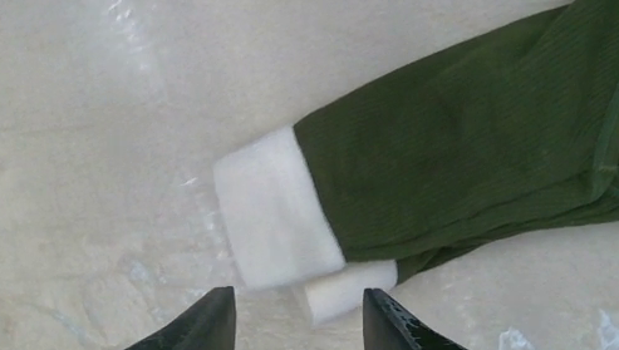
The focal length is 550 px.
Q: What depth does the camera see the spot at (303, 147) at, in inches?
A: 8.3 inches.
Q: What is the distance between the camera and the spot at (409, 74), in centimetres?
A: 20.6 centimetres.
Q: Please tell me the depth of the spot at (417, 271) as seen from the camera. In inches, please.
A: 8.8 inches.
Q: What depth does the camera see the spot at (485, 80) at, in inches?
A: 7.9 inches.
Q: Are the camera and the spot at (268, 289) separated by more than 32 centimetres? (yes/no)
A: No.
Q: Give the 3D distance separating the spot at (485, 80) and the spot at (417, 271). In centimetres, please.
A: 8.0 centimetres.
